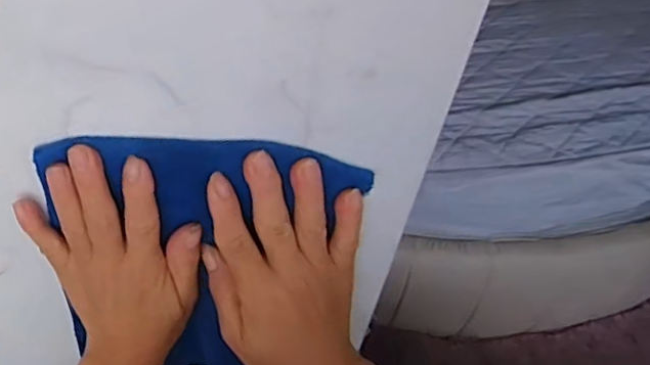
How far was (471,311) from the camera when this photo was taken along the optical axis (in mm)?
1635

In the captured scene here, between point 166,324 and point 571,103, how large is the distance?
145.5cm

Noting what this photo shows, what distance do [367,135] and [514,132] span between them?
1293mm

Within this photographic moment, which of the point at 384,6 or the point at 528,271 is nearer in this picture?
the point at 384,6

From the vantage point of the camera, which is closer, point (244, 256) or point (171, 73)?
point (171, 73)

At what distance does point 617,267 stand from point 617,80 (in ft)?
1.48

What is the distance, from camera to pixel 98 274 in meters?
0.37

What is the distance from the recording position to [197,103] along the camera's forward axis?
320mm

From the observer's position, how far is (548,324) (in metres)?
1.73

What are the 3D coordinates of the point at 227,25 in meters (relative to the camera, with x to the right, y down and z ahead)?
(-0.046, -0.072, 0.295)

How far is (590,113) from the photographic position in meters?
1.63

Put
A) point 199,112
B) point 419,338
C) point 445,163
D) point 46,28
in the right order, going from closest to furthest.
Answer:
1. point 46,28
2. point 199,112
3. point 445,163
4. point 419,338

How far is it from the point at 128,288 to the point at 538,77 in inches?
60.82

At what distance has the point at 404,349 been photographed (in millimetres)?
1709

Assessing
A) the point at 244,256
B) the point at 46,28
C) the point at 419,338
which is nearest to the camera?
the point at 46,28

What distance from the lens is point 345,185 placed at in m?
0.37

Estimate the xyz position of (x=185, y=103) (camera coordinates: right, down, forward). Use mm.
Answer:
(-71, -40, 320)

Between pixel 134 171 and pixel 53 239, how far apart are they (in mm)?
80

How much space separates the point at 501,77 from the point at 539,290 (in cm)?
53.8

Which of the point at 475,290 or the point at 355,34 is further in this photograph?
the point at 475,290

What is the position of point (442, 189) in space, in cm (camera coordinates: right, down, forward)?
(24.5, 1.9, 147.6)

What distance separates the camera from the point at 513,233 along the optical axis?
1569 mm

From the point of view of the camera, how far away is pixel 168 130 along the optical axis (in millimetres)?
330
